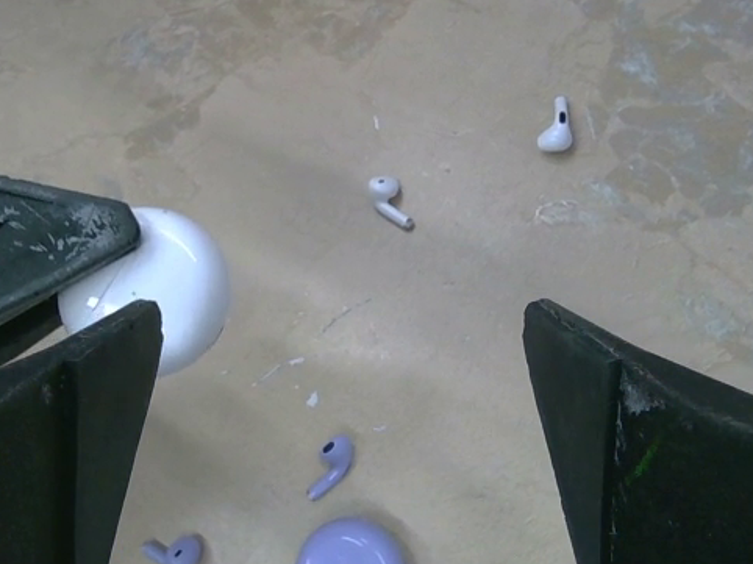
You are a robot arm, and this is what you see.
### Which way is the white earbud @ (556, 138) from the fingertips, left or right, and how far?
10.5 cm to the right, roughly.

### whats the distance to the whitish earbud @ (338, 452) from the gripper fingers
15.2 cm from the fingertips.

